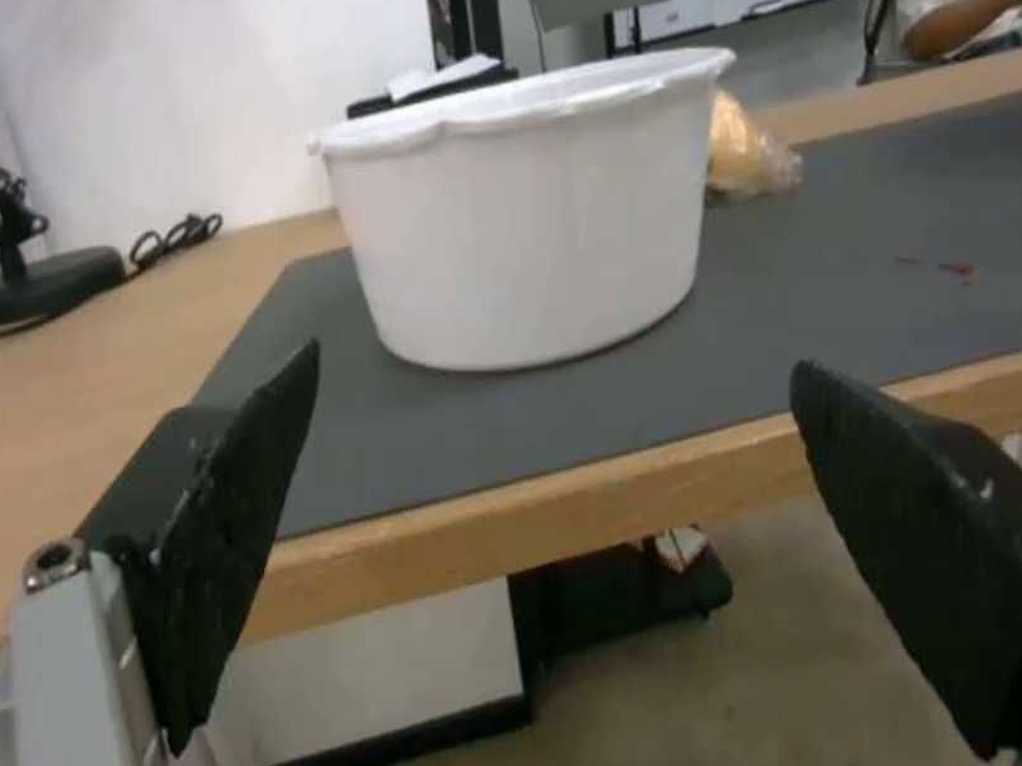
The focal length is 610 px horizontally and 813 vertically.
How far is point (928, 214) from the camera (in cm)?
38.9
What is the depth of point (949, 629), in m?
0.084
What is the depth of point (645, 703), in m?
1.127
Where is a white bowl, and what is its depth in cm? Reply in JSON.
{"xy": [525, 215], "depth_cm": 26.5}
